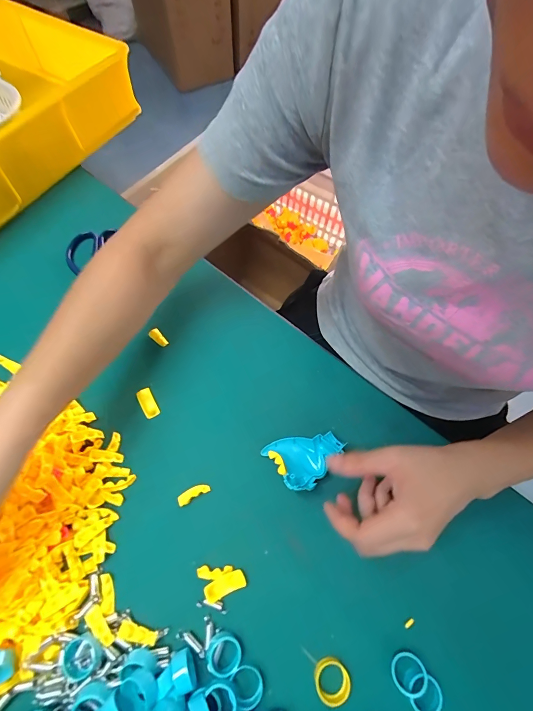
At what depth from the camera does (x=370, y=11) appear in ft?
0.530

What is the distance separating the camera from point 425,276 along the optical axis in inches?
8.88

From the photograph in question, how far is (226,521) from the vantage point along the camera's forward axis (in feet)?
0.987

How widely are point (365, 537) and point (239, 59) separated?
290.5 cm

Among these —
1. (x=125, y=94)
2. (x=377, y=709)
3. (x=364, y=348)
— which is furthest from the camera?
(x=125, y=94)

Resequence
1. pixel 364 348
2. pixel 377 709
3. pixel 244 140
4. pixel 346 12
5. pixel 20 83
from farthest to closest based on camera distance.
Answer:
pixel 20 83 → pixel 364 348 → pixel 377 709 → pixel 244 140 → pixel 346 12

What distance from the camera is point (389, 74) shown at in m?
0.174

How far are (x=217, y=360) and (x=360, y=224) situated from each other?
0.696ft

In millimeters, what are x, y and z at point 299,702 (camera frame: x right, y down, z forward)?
(25, 264, 249)

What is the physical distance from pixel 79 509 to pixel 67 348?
0.150m

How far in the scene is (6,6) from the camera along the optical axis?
0.521 m

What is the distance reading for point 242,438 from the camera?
13.32 inches

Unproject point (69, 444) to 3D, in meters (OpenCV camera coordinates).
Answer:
(-0.188, 0.085, 0.311)

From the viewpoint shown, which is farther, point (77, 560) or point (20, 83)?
point (20, 83)

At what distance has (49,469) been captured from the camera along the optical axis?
0.291 meters

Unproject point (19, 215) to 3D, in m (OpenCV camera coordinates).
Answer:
(-0.337, -0.191, 0.445)

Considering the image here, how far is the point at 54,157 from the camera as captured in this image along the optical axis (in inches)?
17.76

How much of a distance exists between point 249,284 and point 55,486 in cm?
74.7

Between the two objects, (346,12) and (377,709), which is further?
(377,709)

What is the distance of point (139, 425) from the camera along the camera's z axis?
334mm

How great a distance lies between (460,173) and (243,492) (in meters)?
0.297

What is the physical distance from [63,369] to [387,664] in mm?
345

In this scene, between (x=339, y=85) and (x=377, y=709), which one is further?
(x=377, y=709)
